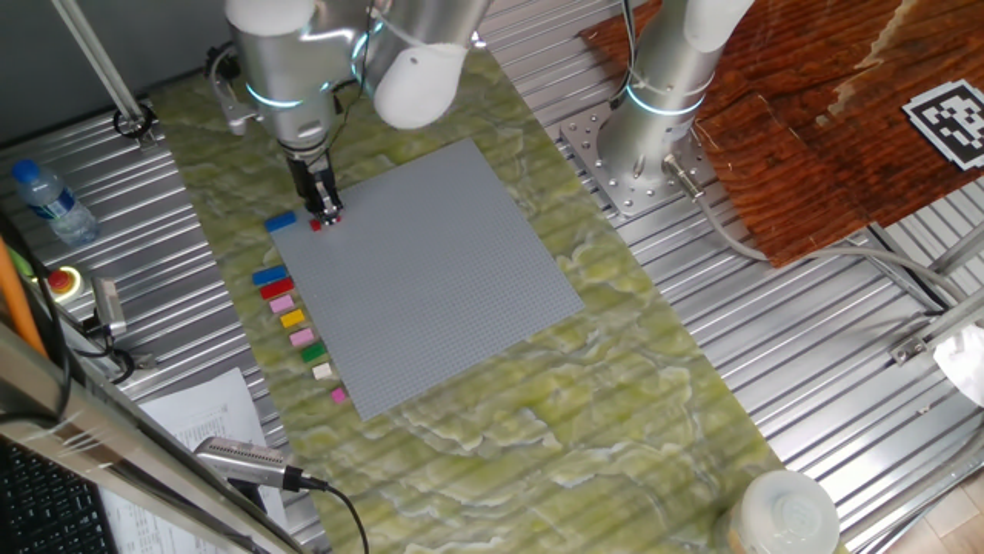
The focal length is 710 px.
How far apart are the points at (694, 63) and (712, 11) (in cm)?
10.3
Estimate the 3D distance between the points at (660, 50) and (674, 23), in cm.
5.2
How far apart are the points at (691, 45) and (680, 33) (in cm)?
2.4
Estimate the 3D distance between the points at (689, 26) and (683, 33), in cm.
1.9
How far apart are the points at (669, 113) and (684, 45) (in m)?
0.136
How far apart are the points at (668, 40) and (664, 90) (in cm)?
8.5
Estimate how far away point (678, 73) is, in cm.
100.9
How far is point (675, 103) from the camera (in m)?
1.064
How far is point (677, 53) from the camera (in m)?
0.980
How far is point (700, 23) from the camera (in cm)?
91.5
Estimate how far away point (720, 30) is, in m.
0.944
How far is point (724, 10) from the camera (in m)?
0.907
